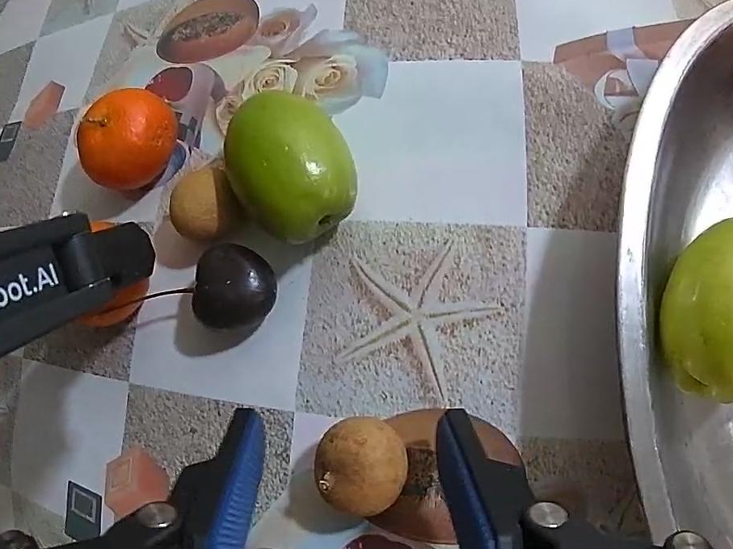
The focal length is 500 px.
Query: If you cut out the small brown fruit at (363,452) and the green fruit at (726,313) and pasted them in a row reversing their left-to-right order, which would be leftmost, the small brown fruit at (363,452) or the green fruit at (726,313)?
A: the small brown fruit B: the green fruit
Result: B: the green fruit
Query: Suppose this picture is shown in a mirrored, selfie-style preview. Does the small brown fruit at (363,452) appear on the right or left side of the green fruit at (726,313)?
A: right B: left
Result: A: right
